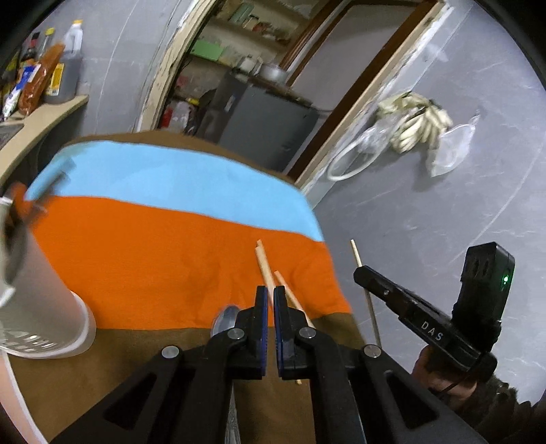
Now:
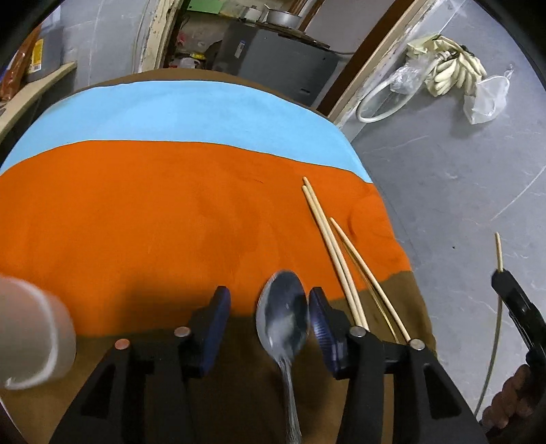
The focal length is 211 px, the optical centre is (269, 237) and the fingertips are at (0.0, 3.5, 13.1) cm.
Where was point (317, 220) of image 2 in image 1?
[263, 273]
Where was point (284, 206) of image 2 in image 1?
[240, 262]
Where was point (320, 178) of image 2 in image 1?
[273, 240]
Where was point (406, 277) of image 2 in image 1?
[342, 317]
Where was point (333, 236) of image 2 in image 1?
[274, 284]
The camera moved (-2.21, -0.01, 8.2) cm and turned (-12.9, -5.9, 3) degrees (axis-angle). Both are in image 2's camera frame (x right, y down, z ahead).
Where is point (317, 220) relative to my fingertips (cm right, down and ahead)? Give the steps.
In image 1: (263, 273)
Lens distortion: small
Corrected for the turn = (263, 273) rotated by (12.9, 5.9, -3) degrees = (285, 225)
Shift in x = 285 - 317 = -32 px
Pixels from centre = 285 - 269 = 16 px
Depth = (focal length · move right - pixels from centre · move ahead) / shift = (211 · (-2.21) - 16 · 8.2) / (-32) = (-466.31 - 131.2) / (-32) = -597.51 / (-32) = 18.7 cm
Right of the camera = (x - centre x) · depth / focal length = (317 - 269) · 18.7 / 211 = 4.3 cm
Down from the camera = (y - centre y) · depth / focal length = (220 - 237) · 18.7 / 211 = -1.5 cm
Offset = (right, down, depth) - fingertips = (4.3, -1.5, 18.7) - (0.0, 3.5, 13.1) = (4.3, -5.0, 5.6) cm
Would the fingertips close on that exact spot? no
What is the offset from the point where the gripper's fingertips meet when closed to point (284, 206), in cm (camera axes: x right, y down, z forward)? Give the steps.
In image 1: (240, 262)
Lens distortion: small
Corrected for the turn = (240, 262) rotated by (12.9, 5.9, -3) degrees = (262, 215)
Shift in x = 262 - 284 = -22 px
Pixels from centre = 262 - 269 = -7 px
Depth = (focal length · move right - pixels from centre · move ahead) / shift = (211 · (-2.21) - (-7) · 8.2) / (-22) = (-466.31 - (-57.4)) / (-22) = -408.91 / (-22) = 18.6 cm
Right of the camera = (x - centre x) · depth / focal length = (284 - 269) · 18.6 / 211 = 1.3 cm
Down from the camera = (y - centre y) · depth / focal length = (206 - 237) · 18.6 / 211 = -2.7 cm
Offset = (right, down, depth) - fingertips = (1.3, -2.7, 18.6) - (0.0, 3.5, 13.1) = (1.3, -6.2, 5.5) cm
Would the fingertips close on that exact spot? no
